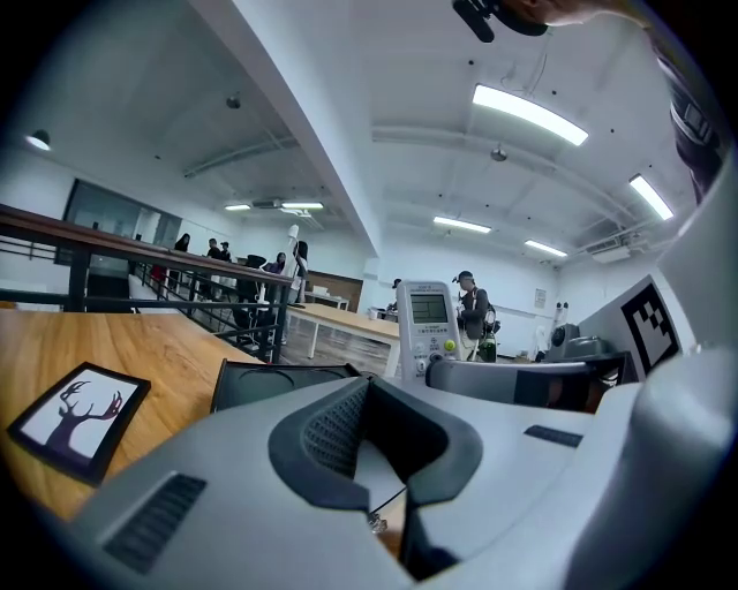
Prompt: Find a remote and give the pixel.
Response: (428, 328)

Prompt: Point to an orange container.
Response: orange container not found

